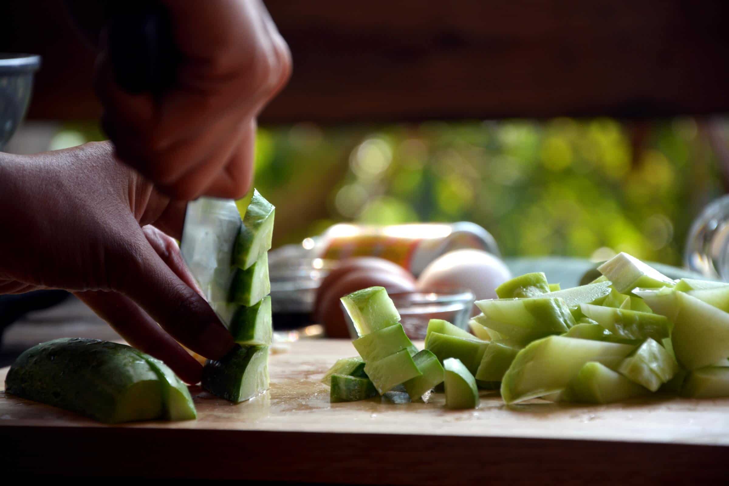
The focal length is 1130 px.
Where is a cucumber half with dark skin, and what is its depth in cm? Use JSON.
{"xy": [100, 382], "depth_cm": 45.4}
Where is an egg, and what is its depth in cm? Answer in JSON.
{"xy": [351, 285], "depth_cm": 67.8}
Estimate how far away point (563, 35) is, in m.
0.941
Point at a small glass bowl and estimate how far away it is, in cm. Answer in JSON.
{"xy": [427, 310], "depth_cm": 61.0}
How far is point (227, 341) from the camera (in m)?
0.487
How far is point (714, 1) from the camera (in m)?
0.915
